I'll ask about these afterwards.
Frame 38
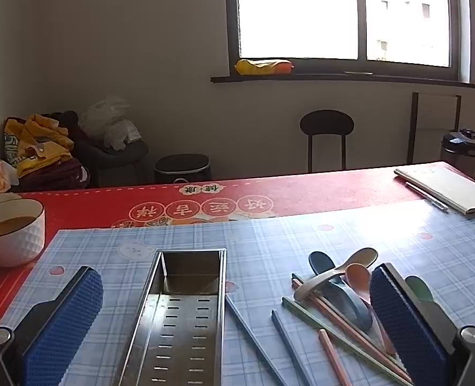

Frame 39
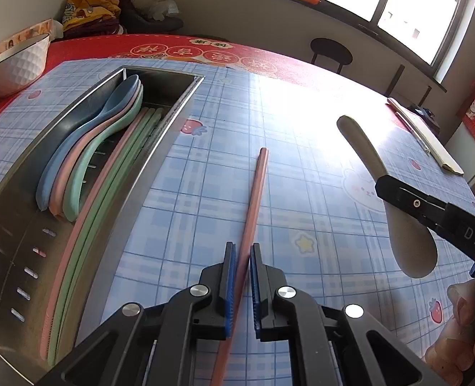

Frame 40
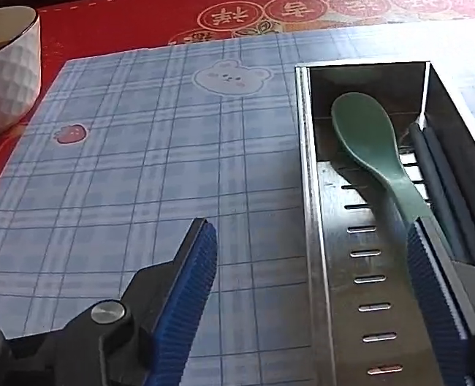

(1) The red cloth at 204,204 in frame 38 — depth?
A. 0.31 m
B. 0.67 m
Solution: B
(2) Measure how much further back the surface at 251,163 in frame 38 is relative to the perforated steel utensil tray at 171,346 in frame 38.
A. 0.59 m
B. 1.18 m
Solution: B
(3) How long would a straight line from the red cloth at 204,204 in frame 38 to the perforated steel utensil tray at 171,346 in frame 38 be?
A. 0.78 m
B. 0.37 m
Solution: B
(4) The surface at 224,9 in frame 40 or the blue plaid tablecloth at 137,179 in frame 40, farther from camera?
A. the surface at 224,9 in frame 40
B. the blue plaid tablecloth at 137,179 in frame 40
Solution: A
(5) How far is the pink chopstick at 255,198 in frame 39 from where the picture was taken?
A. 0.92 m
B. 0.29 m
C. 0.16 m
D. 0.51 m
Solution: C
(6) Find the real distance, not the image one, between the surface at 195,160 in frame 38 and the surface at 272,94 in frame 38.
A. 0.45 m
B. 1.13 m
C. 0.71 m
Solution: A
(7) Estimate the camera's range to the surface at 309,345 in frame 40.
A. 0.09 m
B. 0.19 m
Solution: B
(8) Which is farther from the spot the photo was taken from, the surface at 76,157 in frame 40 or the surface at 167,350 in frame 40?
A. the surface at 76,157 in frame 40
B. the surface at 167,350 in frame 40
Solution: A
